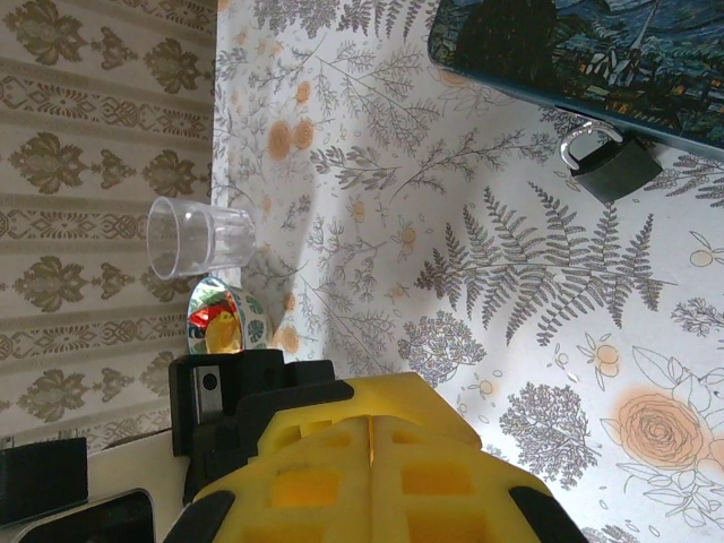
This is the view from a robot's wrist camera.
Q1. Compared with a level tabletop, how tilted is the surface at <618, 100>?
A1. About 2°.

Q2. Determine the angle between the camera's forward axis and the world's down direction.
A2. About 45°.

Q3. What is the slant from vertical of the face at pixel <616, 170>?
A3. About 32°.

